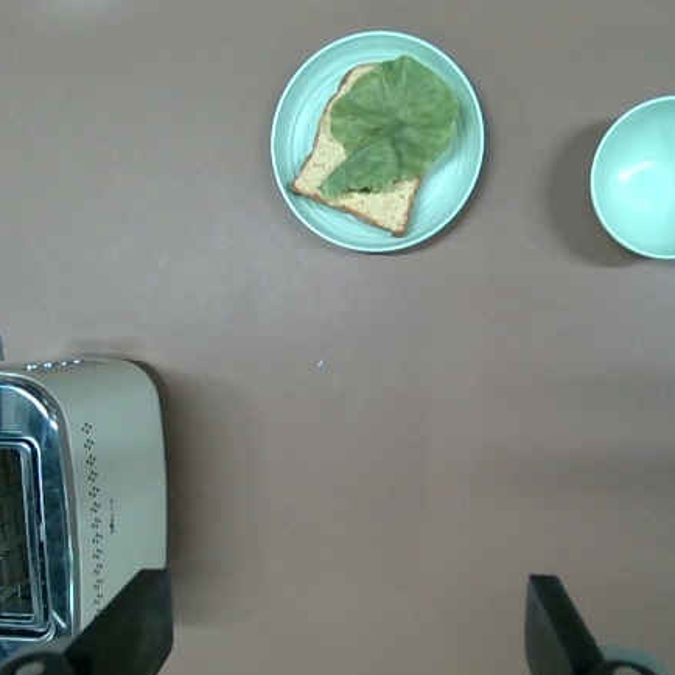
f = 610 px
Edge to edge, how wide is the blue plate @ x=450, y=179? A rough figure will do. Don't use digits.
twenty centimetres
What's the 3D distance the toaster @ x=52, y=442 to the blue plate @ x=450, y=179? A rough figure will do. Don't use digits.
forty-one centimetres
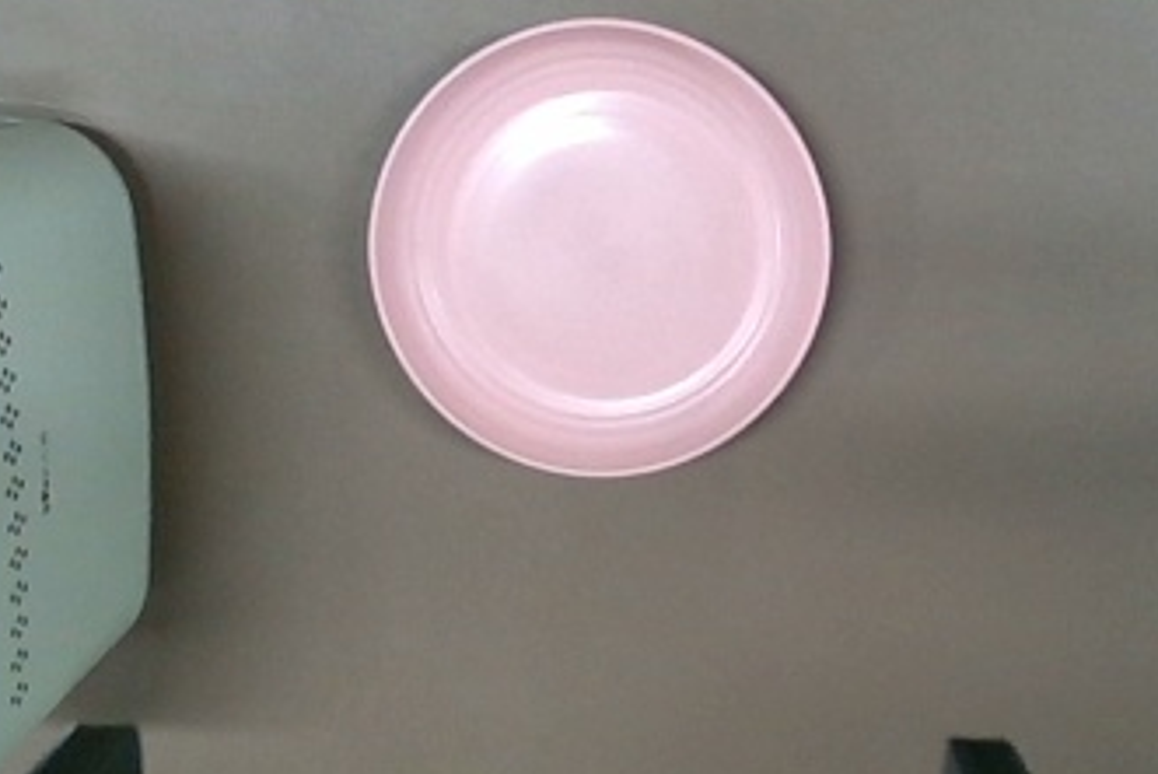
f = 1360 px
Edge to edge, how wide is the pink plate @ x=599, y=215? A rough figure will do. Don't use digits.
twenty centimetres
